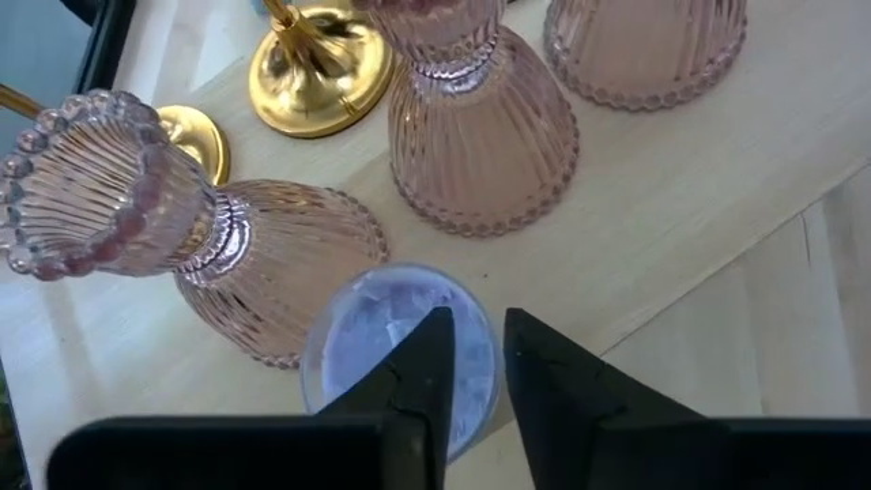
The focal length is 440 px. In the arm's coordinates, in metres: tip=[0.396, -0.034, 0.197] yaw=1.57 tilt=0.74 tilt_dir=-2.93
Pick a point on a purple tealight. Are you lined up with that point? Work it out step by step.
Purple tealight: pixel (383, 304)
Where the gripper would land, going straight down: (486, 337)
Gap right in the image ≈ -0.028 m
Gap up in the image ≈ 0.009 m
Image right, in the arm's axes = (cos(yaw), sin(yaw)) = (cos(1.57), sin(1.57)) = (0.001, 1.000)
Image up, in the arm's axes = (-sin(yaw), cos(yaw)) = (-1.000, 0.001)
Move = gap right * image right + gap up * image up = -0.028 * (0.001, 1.000) + 0.009 * (-1.000, 0.001) = (-0.009, -0.028) m
Goal = tip + move = (0.396, -0.034) + (-0.009, -0.028) = (0.387, -0.062) m
Distance to move = sqrt((-0.009)^2 + (-0.028)^2) = 0.029 m
Lined up (within 0.02 m)? 0.029 >= 0.02, so no
